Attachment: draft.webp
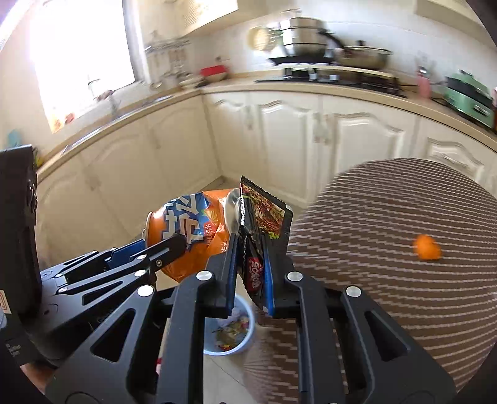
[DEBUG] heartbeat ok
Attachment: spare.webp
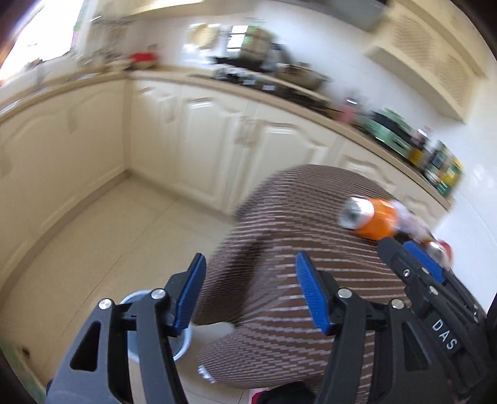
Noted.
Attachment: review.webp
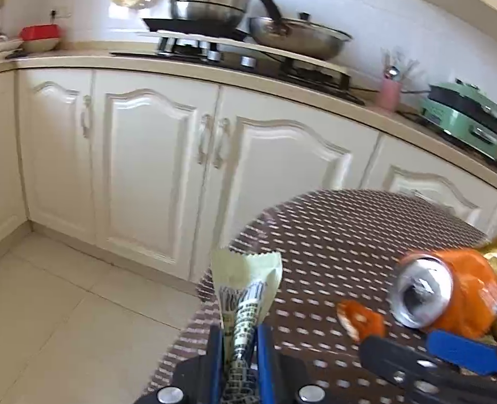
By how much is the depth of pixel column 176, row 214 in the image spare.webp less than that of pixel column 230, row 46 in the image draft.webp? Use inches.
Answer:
10
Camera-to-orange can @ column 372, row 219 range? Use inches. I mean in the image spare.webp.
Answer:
9
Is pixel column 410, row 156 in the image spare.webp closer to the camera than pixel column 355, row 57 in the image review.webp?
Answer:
yep
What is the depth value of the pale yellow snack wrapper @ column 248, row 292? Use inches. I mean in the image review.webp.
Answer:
5
